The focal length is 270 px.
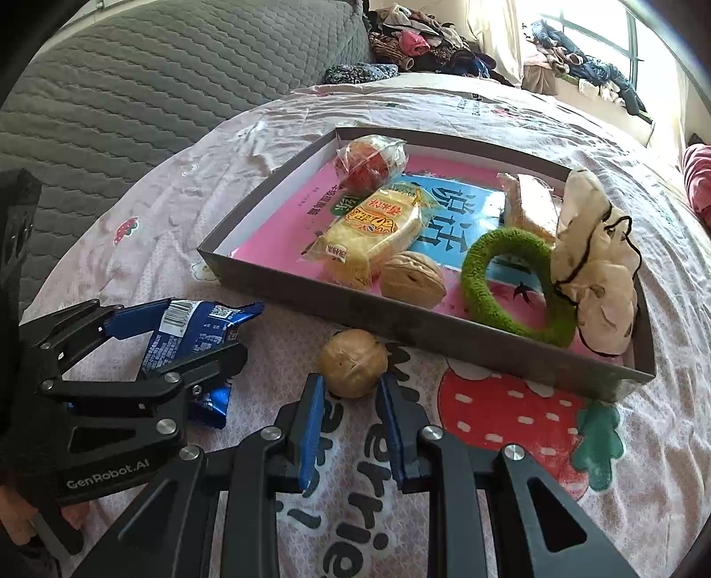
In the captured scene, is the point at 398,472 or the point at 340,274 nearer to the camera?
the point at 398,472

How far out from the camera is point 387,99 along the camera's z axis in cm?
43.6

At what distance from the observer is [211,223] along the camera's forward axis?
0.794ft

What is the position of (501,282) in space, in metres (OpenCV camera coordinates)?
(0.095, -0.018, 0.156)

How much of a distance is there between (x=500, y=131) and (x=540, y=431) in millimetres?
397

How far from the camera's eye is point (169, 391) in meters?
0.087

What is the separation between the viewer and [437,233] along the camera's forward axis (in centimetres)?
18.7

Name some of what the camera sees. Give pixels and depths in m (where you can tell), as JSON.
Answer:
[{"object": "walnut", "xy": [353, 363], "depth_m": 0.123}, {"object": "red wrapped ball", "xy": [368, 162], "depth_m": 0.187}, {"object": "yellow packet", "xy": [373, 229], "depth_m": 0.157}, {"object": "green ring", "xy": [515, 284]}, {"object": "grey box", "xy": [284, 293], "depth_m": 0.157}, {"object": "white cloth pouch", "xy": [596, 266]}]

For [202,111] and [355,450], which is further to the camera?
[202,111]

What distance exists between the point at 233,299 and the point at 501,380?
7.03 inches

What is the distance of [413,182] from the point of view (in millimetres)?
232

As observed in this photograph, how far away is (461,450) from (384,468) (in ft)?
0.179

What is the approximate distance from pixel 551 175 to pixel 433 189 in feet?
0.472

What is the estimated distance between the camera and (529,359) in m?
0.109

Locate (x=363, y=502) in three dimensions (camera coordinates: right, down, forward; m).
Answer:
(0.005, 0.083, 0.098)

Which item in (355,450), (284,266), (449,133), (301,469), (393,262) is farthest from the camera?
(449,133)

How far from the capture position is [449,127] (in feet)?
1.006

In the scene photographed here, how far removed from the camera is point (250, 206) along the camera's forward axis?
20.8cm
